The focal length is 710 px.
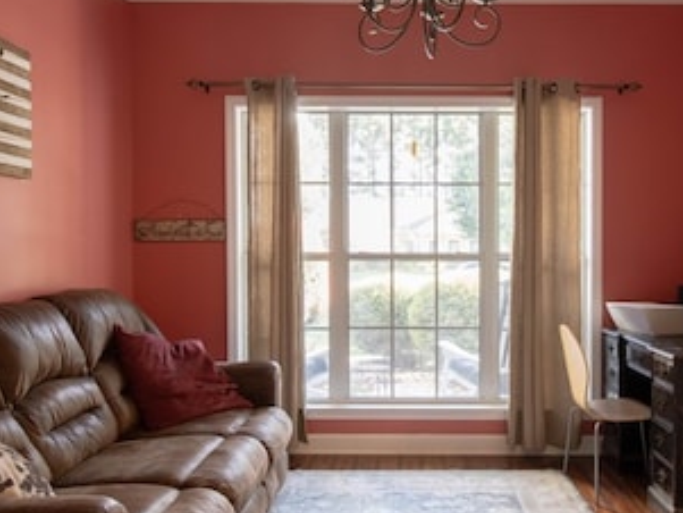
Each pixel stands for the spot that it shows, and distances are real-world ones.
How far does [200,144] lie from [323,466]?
209 centimetres

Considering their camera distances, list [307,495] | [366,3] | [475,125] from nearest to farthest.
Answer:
1. [366,3]
2. [307,495]
3. [475,125]

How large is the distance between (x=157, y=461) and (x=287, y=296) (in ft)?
5.35

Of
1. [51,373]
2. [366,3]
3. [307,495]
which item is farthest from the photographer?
[307,495]

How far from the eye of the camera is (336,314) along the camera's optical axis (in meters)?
4.62

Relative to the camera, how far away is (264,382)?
3.74 metres

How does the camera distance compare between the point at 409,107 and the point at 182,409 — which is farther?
the point at 409,107

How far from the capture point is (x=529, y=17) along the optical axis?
4.23 m

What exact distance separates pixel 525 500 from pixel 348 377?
146cm

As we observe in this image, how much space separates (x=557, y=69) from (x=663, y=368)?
1992 mm

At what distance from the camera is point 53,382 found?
9.79 feet

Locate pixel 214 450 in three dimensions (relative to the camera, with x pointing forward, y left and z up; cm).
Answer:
(299, 48, -77)

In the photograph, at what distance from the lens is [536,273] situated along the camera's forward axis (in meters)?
4.18

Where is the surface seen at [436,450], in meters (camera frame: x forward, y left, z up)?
(4.44, -0.62, -1.21)

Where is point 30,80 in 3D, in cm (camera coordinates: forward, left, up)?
(338, 137, 80)

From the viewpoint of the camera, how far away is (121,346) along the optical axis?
3.51 m

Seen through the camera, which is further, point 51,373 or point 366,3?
point 51,373

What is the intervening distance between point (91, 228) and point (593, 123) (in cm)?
300

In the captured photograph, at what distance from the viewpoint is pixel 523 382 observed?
421 centimetres

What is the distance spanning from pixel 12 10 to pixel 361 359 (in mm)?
2703

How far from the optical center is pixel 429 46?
254 cm

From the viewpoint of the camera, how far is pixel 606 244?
4.24 m

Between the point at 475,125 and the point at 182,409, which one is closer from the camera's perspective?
the point at 182,409
